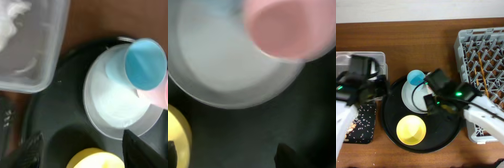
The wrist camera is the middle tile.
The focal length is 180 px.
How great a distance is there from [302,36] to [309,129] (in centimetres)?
14.1

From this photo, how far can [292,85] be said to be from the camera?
0.236 m

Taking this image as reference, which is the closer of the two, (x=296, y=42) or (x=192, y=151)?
(x=296, y=42)

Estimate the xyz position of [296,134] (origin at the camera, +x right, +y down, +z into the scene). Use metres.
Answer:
(0.058, 0.067, 0.242)

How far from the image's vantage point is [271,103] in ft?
0.782

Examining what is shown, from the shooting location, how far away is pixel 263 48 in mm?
144

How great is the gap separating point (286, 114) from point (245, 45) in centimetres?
10.6

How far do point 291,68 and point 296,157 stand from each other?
15.3 centimetres

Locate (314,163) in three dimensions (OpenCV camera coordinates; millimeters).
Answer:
(80, 103, 241)

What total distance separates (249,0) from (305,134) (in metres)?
0.180

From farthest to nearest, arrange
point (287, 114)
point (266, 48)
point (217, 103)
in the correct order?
point (287, 114) > point (217, 103) > point (266, 48)

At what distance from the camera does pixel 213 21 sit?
0.226m

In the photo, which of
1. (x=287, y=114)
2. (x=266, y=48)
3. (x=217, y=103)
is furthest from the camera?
(x=287, y=114)

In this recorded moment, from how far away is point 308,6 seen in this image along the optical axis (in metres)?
0.145

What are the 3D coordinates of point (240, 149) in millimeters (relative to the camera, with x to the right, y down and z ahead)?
(-16, 91, 243)

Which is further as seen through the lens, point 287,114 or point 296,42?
point 287,114

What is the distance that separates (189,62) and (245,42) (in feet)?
0.263

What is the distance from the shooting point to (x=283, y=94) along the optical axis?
23.7 cm

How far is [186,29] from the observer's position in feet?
0.740

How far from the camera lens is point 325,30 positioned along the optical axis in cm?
14.3

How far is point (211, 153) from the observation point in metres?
0.244

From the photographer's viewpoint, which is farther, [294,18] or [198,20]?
[198,20]

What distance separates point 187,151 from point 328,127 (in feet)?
0.597
